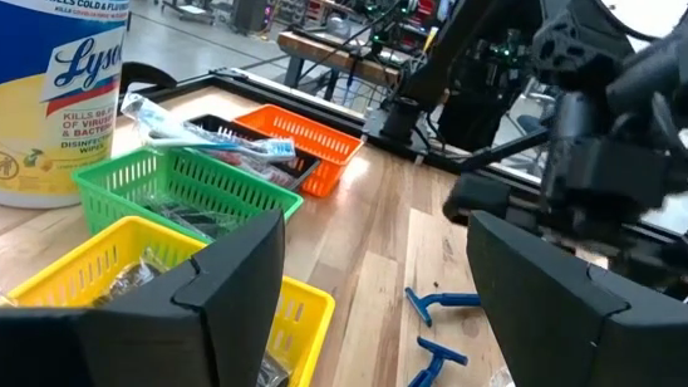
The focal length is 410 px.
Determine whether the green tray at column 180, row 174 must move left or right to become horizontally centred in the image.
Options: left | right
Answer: right
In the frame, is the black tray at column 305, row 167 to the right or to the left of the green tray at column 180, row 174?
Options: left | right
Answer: right
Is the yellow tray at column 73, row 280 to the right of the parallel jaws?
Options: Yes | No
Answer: No
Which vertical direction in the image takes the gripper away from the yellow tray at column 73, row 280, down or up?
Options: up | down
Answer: up
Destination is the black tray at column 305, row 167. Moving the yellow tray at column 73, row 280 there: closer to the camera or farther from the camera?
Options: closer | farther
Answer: farther
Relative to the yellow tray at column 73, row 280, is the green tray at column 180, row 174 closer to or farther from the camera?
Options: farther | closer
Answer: farther
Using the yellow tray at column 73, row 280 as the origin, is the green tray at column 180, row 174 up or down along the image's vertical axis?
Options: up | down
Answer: up
